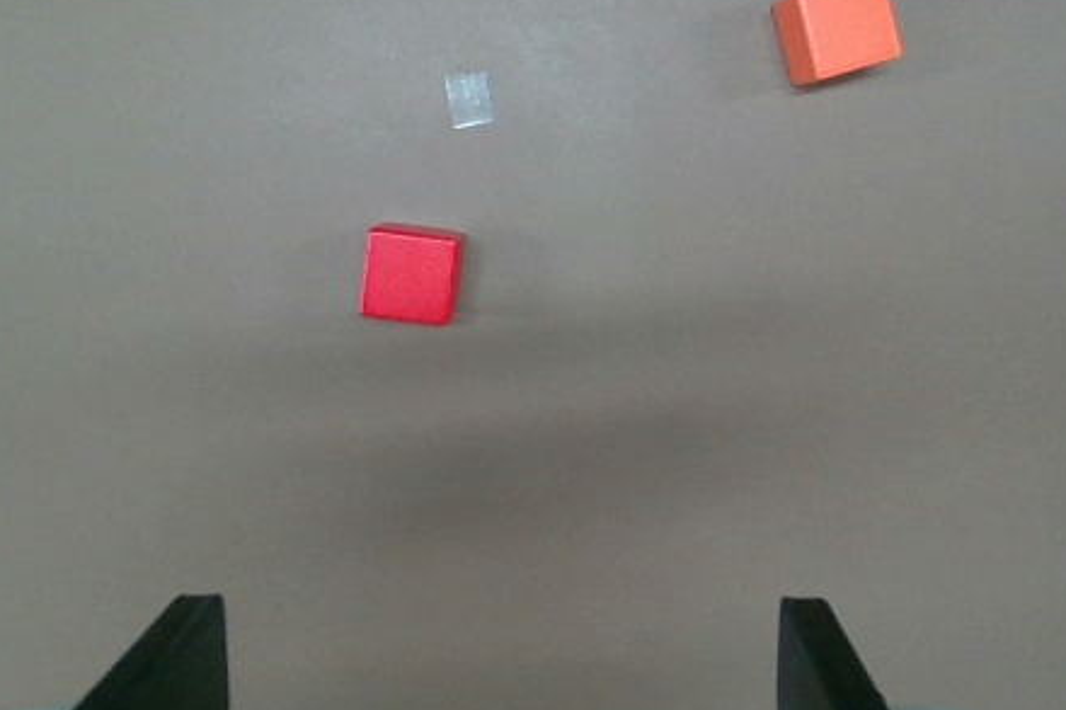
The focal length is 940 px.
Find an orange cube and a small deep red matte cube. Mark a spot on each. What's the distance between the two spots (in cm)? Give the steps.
Orange cube: at (834, 25), depth ≈ 50.6 cm
Small deep red matte cube: at (408, 260), depth ≈ 50.7 cm
Offset across the image ≈ 26.3 cm
Depth offset = 50.7 - 50.6 = 0.1 cm
Total distance = √(offset across the image² + depth offset²) = √(26.3² + 0.1²) = 26.3 cm
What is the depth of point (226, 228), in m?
0.548
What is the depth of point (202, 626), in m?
0.140
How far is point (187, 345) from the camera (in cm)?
55.3
